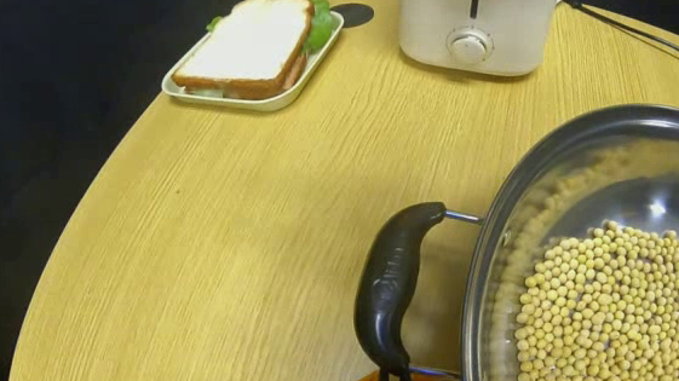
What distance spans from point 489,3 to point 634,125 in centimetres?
14.0

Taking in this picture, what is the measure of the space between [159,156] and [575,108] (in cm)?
33.5

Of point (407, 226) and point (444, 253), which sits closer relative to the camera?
point (407, 226)

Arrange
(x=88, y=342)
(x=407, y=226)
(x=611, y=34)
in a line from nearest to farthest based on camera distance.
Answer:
(x=407, y=226), (x=88, y=342), (x=611, y=34)

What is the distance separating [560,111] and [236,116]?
0.256 meters

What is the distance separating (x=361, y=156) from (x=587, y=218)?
15.4cm

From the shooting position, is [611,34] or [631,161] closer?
[631,161]

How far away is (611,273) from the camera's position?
0.601 ft

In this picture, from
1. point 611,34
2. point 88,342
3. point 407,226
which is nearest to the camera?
point 407,226

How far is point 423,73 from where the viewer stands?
0.989 ft

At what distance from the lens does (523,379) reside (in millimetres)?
161

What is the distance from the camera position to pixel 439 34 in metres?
0.266

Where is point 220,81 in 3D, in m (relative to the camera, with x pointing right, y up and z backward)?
(-0.096, 0.097, -0.286)

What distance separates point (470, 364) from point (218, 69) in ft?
0.949

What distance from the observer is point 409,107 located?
281 millimetres

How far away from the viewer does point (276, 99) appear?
0.920ft

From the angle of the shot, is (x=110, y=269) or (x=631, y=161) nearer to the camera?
(x=631, y=161)

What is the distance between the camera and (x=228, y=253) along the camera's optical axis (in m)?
0.235

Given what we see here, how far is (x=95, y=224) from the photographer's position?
0.264 metres

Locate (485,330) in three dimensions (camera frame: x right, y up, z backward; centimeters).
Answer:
(6.1, -6.8, -14.6)

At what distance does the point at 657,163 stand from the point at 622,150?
3.4 cm

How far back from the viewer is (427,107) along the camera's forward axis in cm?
27.9

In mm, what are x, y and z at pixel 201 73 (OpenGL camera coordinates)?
(-116, 109, -292)
